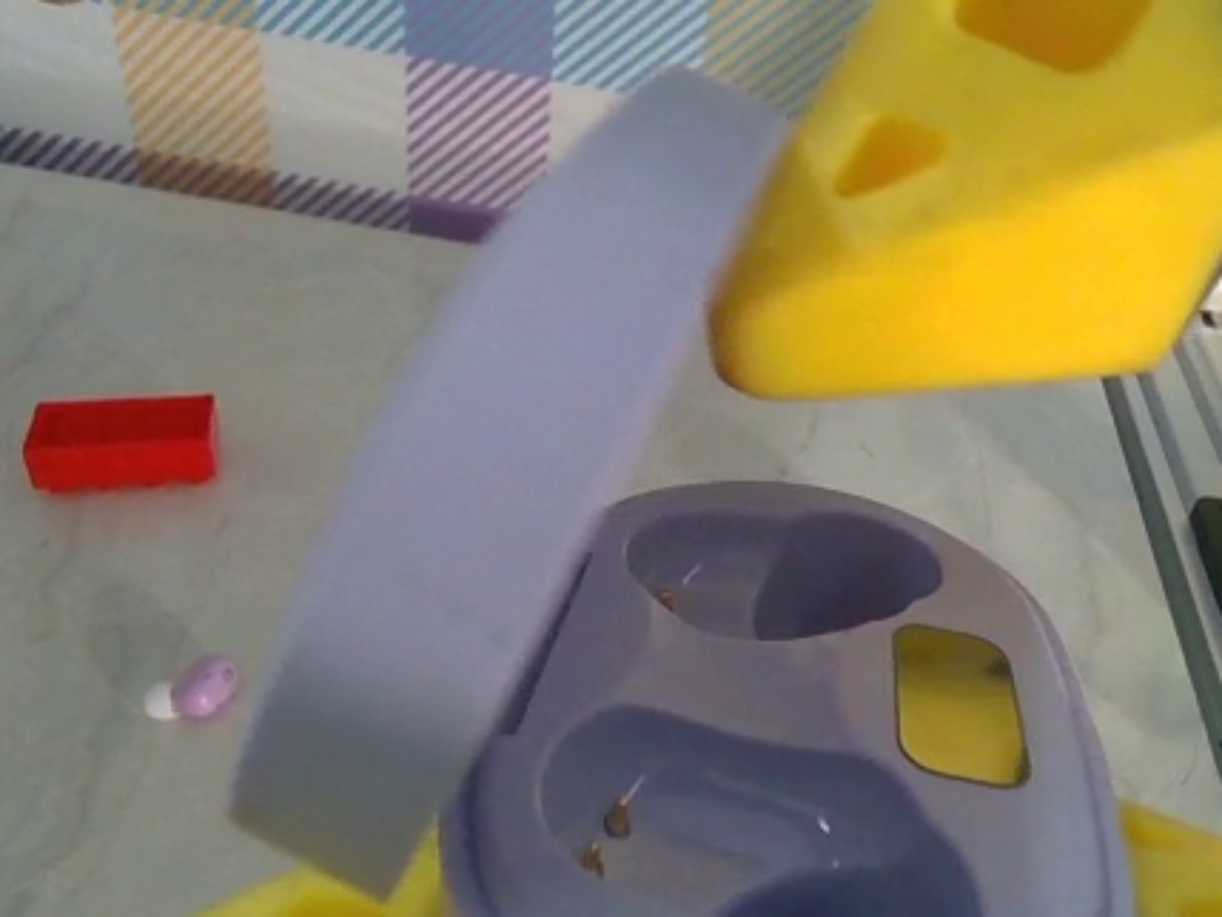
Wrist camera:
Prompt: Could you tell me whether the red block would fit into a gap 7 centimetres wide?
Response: yes

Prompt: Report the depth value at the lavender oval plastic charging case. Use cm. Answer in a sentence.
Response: The lavender oval plastic charging case sits about 6.4 centimetres away.

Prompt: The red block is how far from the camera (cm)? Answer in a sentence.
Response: The depth is 42.4 centimetres.

